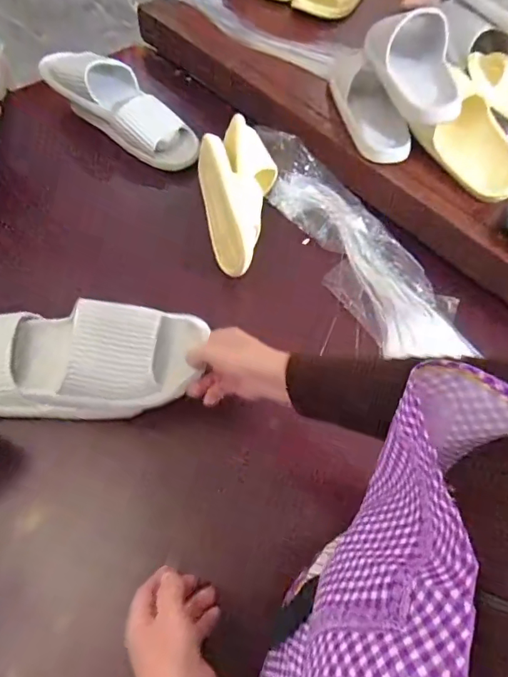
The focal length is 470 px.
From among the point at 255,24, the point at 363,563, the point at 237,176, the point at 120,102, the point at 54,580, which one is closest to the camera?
the point at 363,563

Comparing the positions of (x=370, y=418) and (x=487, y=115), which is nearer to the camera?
(x=370, y=418)

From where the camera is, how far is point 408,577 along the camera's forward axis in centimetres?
22.0

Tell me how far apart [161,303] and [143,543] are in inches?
14.03

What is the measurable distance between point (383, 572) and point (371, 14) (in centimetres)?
98.3

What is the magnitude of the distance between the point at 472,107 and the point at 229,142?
1.138ft

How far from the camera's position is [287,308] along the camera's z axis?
0.741 meters

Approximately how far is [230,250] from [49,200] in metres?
0.296

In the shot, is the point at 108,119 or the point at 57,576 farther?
the point at 108,119

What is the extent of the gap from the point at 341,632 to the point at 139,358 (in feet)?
1.280

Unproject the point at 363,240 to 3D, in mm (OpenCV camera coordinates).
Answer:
(159, -143, 685)

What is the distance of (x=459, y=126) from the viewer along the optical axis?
0.660 meters

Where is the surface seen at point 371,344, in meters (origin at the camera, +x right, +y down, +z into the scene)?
(0.161, 0.008, 0.641)

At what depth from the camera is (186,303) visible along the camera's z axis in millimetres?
755

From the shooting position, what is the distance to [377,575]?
239 mm

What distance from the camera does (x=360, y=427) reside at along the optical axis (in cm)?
46.2

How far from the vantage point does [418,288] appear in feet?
2.250

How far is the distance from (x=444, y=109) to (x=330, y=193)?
0.627 feet

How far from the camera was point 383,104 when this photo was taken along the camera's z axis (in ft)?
2.640

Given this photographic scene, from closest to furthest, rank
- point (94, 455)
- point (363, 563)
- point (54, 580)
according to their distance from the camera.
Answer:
point (363, 563)
point (54, 580)
point (94, 455)

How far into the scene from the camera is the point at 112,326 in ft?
1.782

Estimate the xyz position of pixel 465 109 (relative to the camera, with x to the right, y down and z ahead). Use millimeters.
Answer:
(295, -320, 657)

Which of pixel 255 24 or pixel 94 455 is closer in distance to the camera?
pixel 94 455
